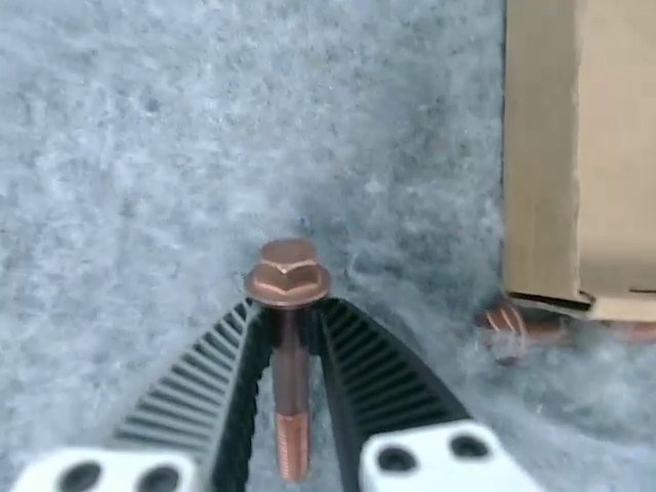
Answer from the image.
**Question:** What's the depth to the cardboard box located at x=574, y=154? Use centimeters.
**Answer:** about 12.5 centimeters

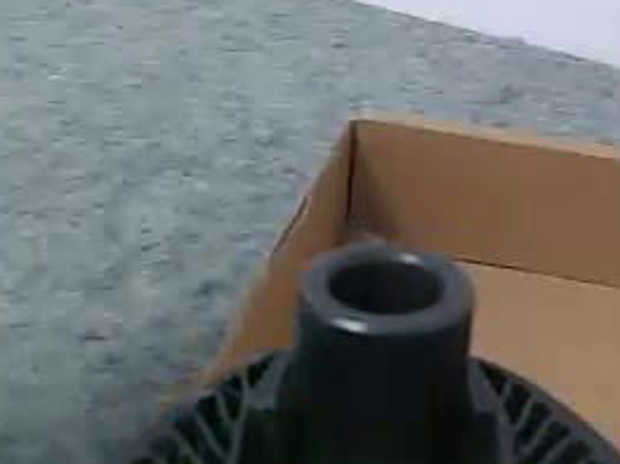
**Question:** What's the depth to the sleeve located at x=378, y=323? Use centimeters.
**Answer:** about 10.2 centimeters

